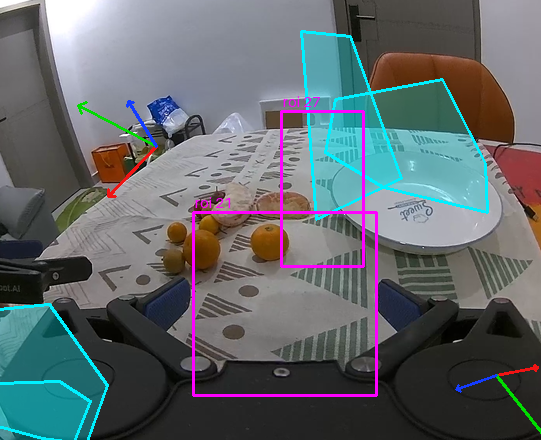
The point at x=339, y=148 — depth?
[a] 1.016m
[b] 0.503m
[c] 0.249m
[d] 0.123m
b
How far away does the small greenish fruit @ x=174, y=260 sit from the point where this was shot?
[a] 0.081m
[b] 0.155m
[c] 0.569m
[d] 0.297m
d
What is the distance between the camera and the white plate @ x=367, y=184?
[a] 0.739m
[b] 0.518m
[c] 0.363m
c
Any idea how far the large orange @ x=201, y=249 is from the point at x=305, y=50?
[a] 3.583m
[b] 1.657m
b
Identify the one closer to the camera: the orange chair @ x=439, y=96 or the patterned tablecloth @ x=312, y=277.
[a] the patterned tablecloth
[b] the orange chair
a
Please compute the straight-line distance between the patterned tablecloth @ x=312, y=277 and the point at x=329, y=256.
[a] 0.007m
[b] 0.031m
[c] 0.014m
b
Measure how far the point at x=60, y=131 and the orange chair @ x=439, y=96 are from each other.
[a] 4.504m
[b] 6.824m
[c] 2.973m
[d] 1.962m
c
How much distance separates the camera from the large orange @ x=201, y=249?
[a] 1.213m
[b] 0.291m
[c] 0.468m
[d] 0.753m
b
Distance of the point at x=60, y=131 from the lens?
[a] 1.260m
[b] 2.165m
b
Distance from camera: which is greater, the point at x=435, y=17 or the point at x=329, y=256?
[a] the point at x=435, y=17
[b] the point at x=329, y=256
a
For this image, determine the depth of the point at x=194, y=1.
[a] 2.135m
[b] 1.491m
b
